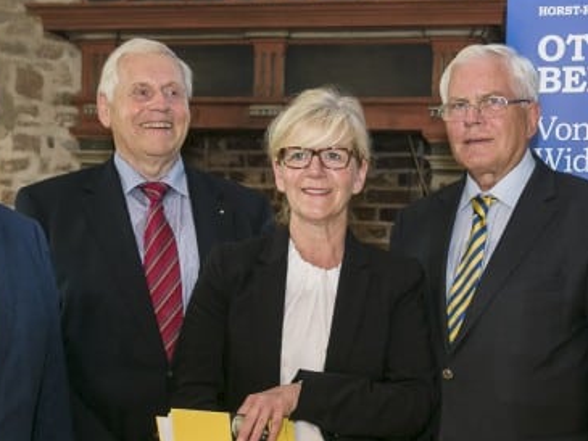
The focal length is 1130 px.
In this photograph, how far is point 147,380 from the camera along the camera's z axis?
2.82 metres

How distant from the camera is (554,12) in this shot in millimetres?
4203

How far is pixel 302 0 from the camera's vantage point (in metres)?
6.41

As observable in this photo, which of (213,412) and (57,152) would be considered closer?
(213,412)

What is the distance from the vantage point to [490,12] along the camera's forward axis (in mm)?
6149

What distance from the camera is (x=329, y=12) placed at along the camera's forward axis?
21.0 ft

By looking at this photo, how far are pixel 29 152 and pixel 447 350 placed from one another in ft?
17.1

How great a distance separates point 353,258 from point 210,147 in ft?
15.2

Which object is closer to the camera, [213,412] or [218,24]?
[213,412]

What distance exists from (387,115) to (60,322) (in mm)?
3864

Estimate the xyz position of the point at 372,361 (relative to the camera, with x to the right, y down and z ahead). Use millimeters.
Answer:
(165, 296, 2348)

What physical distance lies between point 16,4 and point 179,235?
4782 mm

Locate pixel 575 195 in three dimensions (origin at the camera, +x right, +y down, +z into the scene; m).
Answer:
(0.66, -0.06, 2.60)

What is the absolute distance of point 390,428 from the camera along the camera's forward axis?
228 cm

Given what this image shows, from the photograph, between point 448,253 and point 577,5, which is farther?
point 577,5

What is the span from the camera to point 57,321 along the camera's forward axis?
8.44 ft

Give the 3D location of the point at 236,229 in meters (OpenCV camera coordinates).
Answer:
(-0.16, 0.02, 3.10)

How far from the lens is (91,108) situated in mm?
6755

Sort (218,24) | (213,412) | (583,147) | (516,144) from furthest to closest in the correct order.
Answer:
(218,24), (583,147), (516,144), (213,412)

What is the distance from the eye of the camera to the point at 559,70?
4.18 metres

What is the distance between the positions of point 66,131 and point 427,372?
208 inches

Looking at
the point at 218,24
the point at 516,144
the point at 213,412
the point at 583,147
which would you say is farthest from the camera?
the point at 218,24

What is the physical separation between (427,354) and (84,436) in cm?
92
